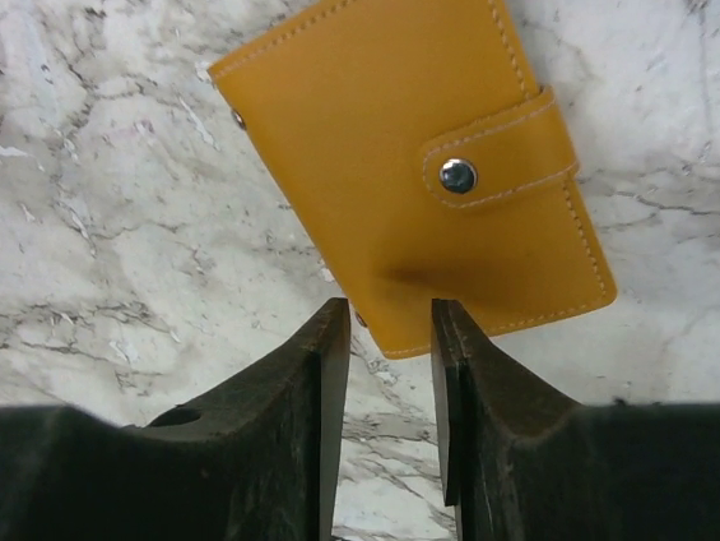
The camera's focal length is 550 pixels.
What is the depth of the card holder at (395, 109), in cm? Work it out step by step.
True size ≈ 7.7 cm
Edges: (314, 242), (554, 96)
Size in the image = √((554 − 314)² + (242 − 96)²) = 281 px
Distance = focal length × true size ÷ size in the image = 550 × 7.7 ÷ 281 = 15.1 cm
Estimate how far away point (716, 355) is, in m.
0.164
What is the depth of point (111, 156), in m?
0.188
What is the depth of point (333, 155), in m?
0.146
